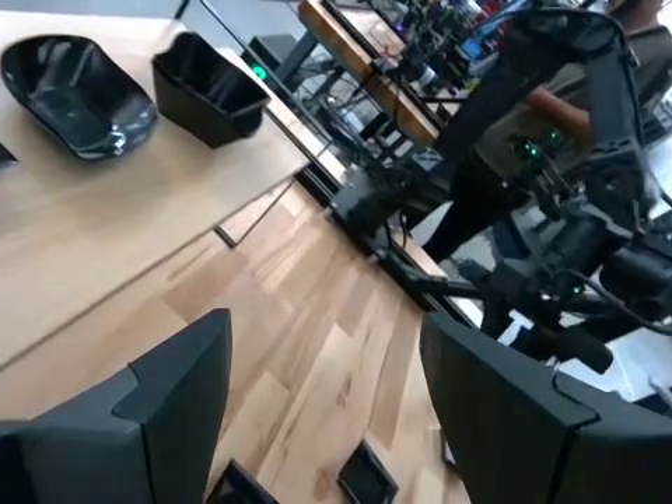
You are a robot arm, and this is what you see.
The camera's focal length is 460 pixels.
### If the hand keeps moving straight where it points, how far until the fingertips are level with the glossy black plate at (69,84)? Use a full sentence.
Counting only the direction the gripper points, the glossy black plate at (69,84) is ahead of the jaw tips by 0.203 meters.

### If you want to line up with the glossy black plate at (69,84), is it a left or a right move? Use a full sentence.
In the photo, the glossy black plate at (69,84) is found to the left of the gripper.

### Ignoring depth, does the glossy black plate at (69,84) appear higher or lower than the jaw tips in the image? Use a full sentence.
In the image, the glossy black plate at (69,84) appears higher than the jaw tips.

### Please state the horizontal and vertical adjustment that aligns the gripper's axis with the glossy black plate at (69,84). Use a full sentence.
In gripper coordinates, pointing the fingers straight at the glossy black plate at (69,84) calls for a shift of 0.151 meters to the left and 0.060 meters up.

